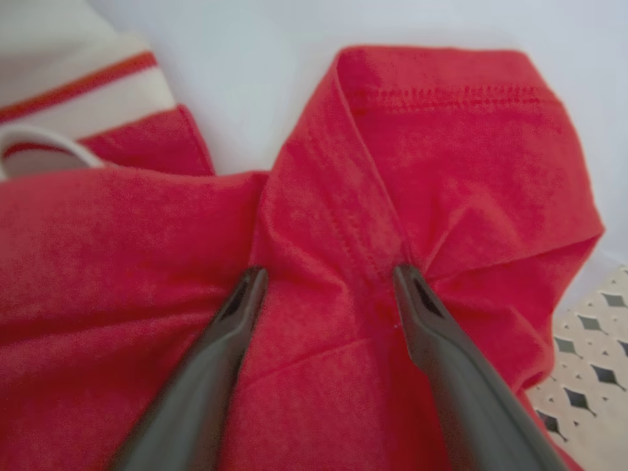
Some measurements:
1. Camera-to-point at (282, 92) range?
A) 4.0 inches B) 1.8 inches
A
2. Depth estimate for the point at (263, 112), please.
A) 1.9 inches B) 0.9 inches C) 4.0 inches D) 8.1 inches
C
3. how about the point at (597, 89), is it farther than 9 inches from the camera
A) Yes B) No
B
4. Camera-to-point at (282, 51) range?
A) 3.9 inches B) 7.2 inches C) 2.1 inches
A
